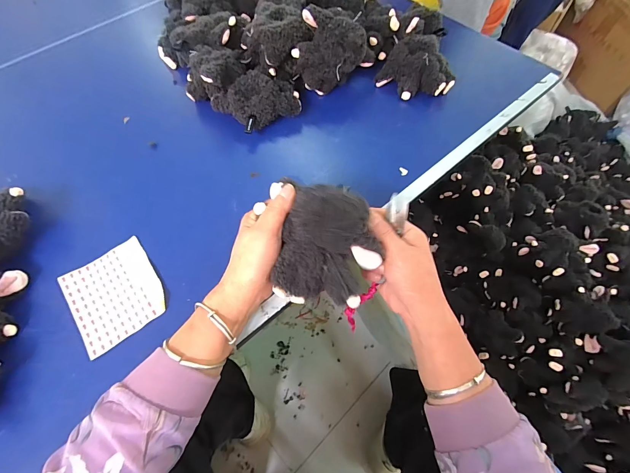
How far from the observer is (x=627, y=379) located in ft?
2.016

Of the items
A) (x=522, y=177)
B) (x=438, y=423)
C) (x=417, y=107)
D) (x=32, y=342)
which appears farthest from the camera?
(x=522, y=177)

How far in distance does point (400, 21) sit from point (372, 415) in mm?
863

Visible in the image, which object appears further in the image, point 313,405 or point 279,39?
point 313,405

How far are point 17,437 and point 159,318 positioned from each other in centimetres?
16.5

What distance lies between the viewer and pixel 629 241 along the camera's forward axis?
0.714 m

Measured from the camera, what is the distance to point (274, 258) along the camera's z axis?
0.311 m

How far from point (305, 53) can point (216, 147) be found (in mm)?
198

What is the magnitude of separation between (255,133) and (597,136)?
119.2cm

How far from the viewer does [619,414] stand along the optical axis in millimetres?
674

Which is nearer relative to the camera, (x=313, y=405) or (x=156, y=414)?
(x=156, y=414)

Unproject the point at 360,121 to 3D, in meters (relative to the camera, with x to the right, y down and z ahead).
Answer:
(0.074, -0.188, 0.498)

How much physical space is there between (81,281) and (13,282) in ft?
0.236

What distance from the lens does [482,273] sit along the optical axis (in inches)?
30.82

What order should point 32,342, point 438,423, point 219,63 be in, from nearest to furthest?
point 438,423 < point 32,342 < point 219,63

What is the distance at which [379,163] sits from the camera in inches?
18.10

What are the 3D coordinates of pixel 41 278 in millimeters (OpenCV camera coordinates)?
(-351, 54, 391)

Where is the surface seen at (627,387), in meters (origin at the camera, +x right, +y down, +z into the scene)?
(0.632, 0.305, 0.617)

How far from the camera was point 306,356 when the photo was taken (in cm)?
84.0

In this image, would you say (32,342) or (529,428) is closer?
(529,428)

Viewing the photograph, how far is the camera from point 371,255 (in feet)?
1.029

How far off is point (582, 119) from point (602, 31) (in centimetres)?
37.8

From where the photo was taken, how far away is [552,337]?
688 millimetres
